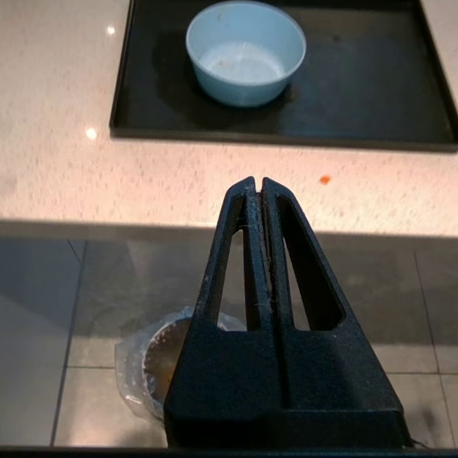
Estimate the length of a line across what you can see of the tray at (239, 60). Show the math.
Actual size: about 36.3 cm
Edges: (122, 55), (441, 69)
Size in the image = sqrt((441 - 122)^2 + (69 - 55)^2) = 319 px
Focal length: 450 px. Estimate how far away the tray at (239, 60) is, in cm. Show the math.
Depth = focal length * actual size / size in the image = 450 * 36.3 / 319 = 51.2 cm
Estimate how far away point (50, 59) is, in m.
0.490
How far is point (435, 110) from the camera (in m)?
0.495
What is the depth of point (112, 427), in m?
1.056
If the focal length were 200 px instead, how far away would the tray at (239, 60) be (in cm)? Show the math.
Depth = focal length * actual size / size in the image = 200 * 36.3 / 319 = 22.8 cm
